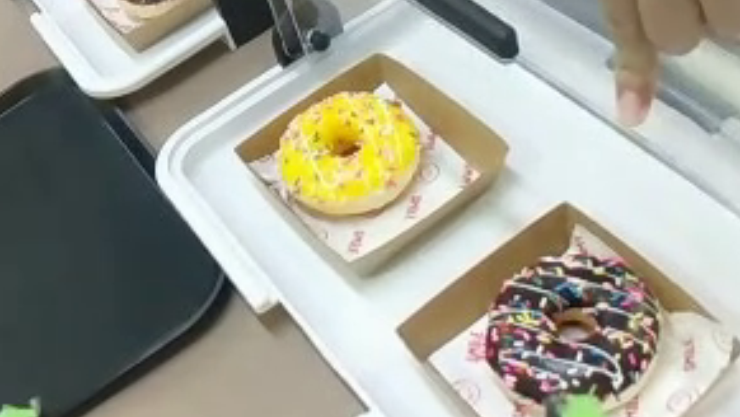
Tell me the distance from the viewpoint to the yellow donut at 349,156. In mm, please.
The range from the camera to the yellow donut at 349,156 is 603 mm.
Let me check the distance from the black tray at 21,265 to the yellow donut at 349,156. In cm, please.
Measured point to point, the black tray at 21,265 and the yellow donut at 349,156 are 25.5 cm apart.
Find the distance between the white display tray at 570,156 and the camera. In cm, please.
The camera is separated from the white display tray at 570,156 by 57.2 cm.
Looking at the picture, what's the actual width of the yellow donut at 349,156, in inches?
In reality, the yellow donut at 349,156 is 3.5 in wide.
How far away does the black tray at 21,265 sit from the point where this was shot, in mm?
The black tray at 21,265 has a depth from the camera of 658 mm.
